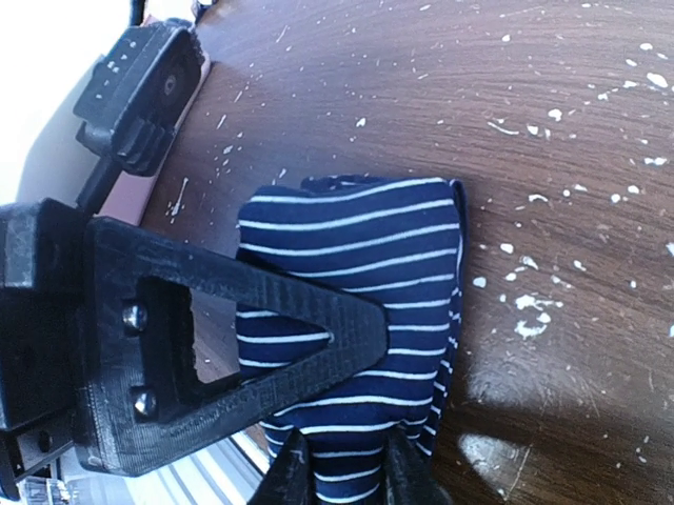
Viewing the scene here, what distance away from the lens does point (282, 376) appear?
87 mm

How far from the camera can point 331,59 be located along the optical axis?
0.18 meters

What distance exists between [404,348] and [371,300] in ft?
0.05

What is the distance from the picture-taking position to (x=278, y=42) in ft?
0.74

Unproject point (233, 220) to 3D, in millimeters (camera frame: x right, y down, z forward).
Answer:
(-62, -17, 198)

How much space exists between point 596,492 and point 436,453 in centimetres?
5.1

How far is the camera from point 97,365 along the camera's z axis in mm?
68

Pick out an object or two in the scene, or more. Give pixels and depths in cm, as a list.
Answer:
- striped briefs [369,263]: 9.6 cm

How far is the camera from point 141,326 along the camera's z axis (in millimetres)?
76

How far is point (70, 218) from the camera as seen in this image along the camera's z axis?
0.06 metres

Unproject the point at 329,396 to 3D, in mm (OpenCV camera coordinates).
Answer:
(-4, 39, 91)

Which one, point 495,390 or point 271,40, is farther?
point 271,40

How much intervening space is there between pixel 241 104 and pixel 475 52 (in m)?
0.17

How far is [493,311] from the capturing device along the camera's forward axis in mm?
98

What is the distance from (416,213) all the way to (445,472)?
80 mm

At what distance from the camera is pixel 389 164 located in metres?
0.14

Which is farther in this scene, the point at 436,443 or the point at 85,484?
the point at 85,484

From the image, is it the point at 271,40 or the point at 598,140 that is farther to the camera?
the point at 271,40
